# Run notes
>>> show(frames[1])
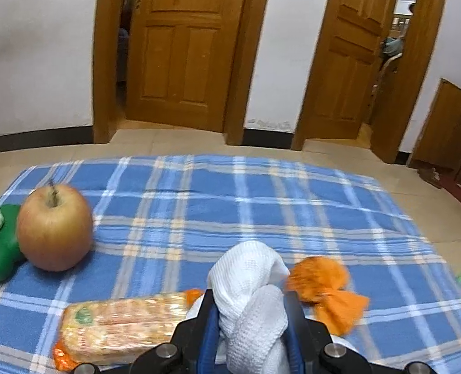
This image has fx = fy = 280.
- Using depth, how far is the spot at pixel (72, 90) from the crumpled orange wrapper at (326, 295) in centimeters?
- 180.7 centimeters
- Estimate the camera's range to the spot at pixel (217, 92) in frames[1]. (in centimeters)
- 186.0 centimeters
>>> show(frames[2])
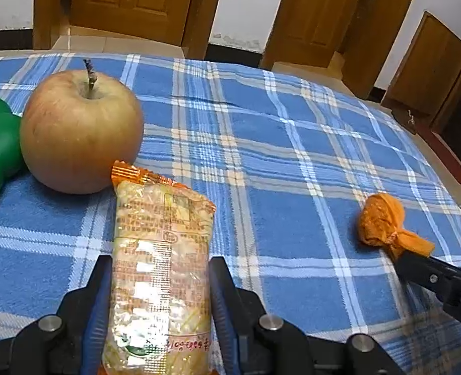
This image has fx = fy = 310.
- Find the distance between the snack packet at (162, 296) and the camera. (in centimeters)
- 10.1 centimeters
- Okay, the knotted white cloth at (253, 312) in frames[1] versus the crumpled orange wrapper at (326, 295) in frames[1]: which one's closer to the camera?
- the knotted white cloth
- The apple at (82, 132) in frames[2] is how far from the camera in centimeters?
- 12.6 centimeters
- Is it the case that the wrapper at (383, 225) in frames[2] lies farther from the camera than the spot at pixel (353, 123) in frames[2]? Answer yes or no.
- no
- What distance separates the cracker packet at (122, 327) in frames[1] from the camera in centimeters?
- 14.1 centimeters
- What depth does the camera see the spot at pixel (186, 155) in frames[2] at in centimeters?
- 21.0 centimeters
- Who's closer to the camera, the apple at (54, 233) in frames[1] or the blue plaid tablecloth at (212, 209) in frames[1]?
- the apple
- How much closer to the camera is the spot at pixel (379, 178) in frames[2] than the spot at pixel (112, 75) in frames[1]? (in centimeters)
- 133.9 centimeters
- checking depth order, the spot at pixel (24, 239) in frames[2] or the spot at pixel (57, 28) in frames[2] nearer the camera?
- the spot at pixel (24, 239) in frames[2]
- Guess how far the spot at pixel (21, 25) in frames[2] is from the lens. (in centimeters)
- 121.8 centimeters
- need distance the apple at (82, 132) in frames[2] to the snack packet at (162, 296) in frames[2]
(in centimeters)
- 8.0 centimeters
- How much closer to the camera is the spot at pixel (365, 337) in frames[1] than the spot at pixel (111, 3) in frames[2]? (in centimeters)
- 141.6 centimeters
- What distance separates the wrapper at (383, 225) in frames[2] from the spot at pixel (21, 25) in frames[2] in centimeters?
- 181.2 centimeters
